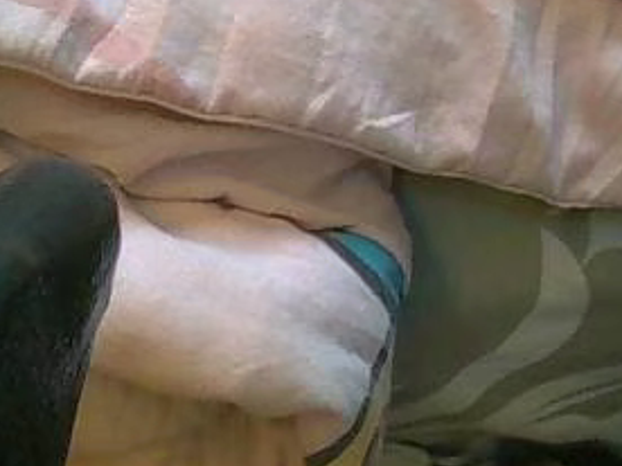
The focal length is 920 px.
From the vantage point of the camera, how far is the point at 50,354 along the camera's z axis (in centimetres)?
8.1

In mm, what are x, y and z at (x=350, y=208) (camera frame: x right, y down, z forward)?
(9, -6, 211)

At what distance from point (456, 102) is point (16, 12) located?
0.099 metres

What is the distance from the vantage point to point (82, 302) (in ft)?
0.294

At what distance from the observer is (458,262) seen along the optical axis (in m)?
0.243

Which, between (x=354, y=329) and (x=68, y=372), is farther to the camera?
(x=354, y=329)

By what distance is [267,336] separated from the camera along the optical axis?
188mm

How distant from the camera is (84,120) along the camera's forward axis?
193mm

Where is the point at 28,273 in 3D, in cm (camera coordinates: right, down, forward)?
(-2.3, 0.3, 7.5)

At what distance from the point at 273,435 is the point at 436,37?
9.7cm

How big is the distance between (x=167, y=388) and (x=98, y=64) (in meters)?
0.068

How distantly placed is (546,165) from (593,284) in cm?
5.2

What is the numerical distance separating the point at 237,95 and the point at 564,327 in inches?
5.07

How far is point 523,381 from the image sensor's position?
0.289 m

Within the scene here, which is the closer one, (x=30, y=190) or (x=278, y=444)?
(x=30, y=190)

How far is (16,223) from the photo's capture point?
0.081m

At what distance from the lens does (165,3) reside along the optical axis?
0.197 meters

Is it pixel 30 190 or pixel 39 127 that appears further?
pixel 39 127

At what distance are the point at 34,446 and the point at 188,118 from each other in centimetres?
12.6

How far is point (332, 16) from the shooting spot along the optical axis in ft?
0.666

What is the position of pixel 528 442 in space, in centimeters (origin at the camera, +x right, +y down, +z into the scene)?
(7.8, 7.5, 32.8)
